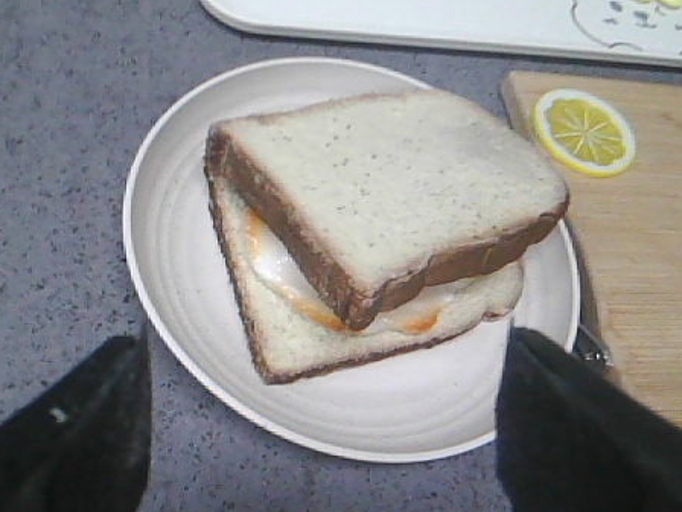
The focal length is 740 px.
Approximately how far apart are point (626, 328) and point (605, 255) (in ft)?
0.126

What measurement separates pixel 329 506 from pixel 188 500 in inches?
2.02

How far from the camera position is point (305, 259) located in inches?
10.90

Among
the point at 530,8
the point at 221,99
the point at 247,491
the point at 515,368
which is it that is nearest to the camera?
the point at 515,368

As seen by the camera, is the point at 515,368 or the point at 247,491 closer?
the point at 515,368

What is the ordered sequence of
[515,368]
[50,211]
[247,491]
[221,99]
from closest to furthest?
[515,368], [247,491], [50,211], [221,99]

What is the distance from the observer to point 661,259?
1.222 feet

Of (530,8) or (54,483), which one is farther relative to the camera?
(530,8)

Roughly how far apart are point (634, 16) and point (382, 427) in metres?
0.358

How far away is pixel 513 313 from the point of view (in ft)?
1.113

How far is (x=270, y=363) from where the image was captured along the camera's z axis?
283mm

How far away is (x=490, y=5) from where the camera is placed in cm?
46.8

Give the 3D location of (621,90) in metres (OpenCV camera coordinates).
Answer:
(0.163, -0.096, 0.435)

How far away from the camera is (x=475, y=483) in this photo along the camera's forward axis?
0.301 metres

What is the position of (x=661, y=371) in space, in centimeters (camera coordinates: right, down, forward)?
(14.0, 5.0, 33.6)

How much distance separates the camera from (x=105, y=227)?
1.025 ft

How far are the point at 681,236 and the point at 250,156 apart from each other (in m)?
0.229

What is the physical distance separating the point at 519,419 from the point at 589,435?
1.8 centimetres

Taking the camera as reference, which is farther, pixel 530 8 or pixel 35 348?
pixel 530 8

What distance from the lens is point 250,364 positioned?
295mm

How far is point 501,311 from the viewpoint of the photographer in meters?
0.329

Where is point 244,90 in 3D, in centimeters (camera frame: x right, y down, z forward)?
(-4.6, -7.8, 34.9)

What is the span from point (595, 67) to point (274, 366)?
0.304 meters
